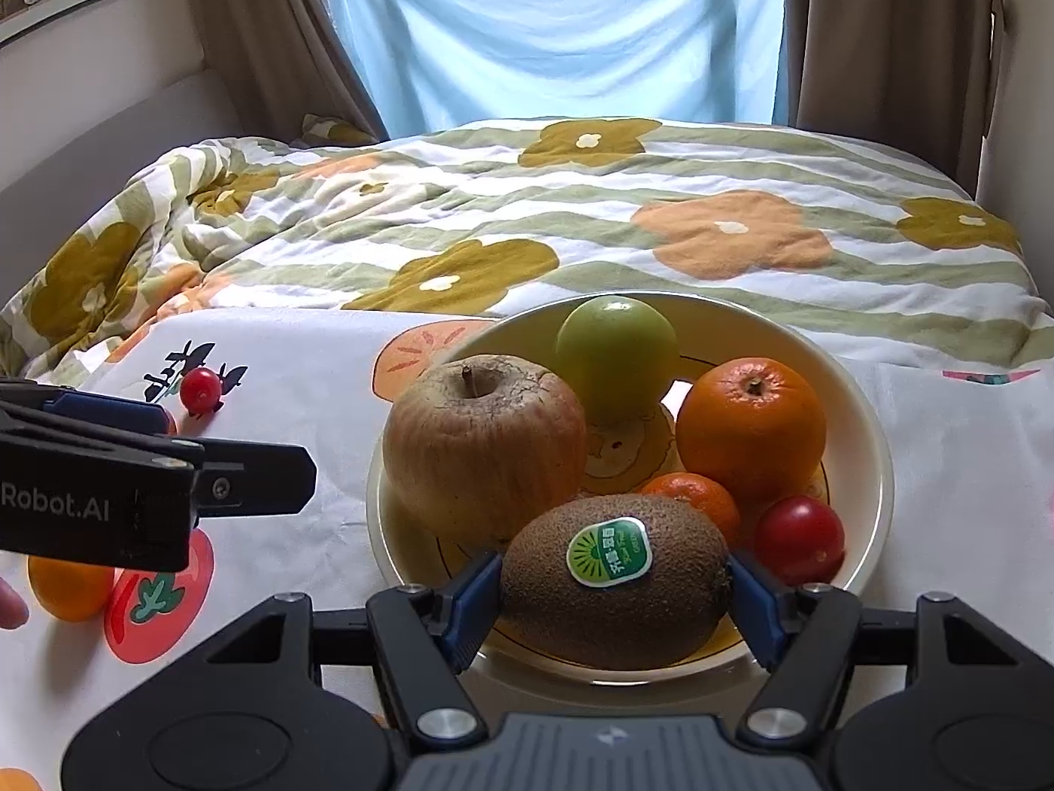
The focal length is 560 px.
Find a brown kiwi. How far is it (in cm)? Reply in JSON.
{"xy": [614, 583], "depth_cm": 11.5}
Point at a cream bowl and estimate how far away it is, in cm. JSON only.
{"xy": [866, 418], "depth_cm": 20.2}
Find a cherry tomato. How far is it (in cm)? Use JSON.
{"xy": [802, 538], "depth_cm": 17.2}
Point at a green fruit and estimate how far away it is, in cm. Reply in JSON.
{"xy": [618, 350], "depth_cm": 22.1}
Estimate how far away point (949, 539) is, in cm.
19.7
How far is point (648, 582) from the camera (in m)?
0.115
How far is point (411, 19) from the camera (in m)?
1.206
